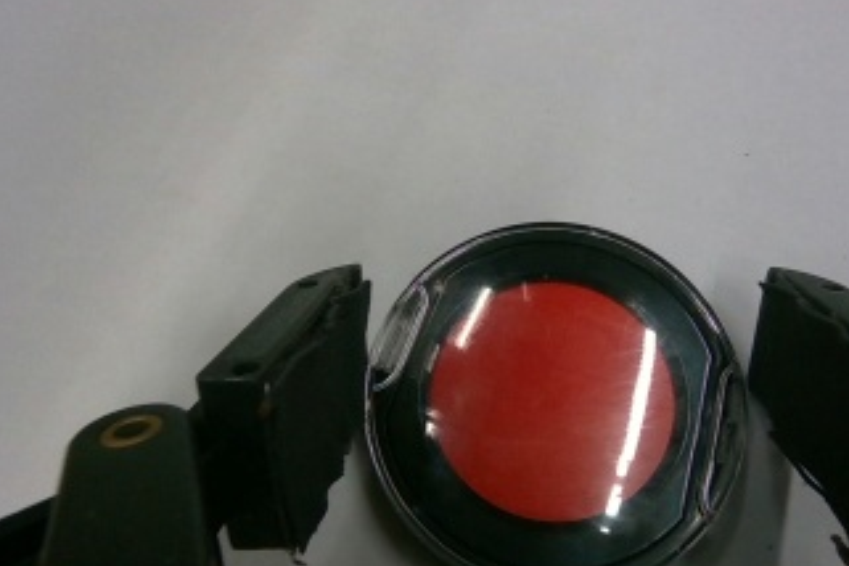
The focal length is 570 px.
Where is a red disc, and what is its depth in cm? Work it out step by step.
Position in the image: (551, 390)
Opposite edges: (429, 402), (673, 402)
Size in pixels = 673 - 429 = 244 px
Physical size: about 3.5 cm
Depth = focal length * physical size / size in pixels = 570 * 3.5 / 244 = 8.2 cm
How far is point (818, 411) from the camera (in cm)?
7.5
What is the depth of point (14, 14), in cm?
14.0
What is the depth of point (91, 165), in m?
0.12
